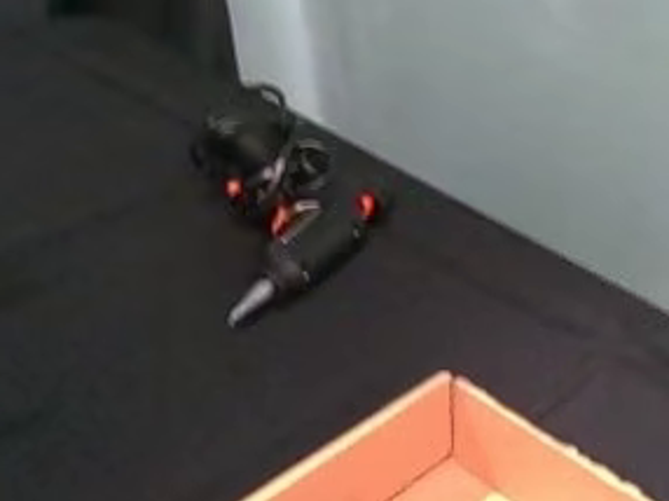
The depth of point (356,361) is 16 inches.
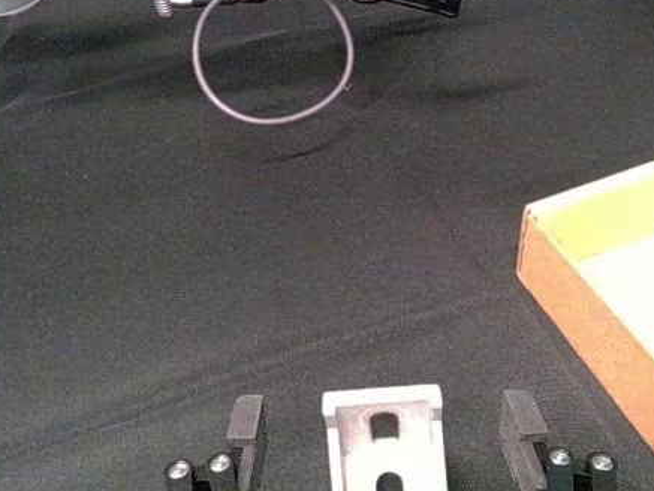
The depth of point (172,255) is 11 inches.
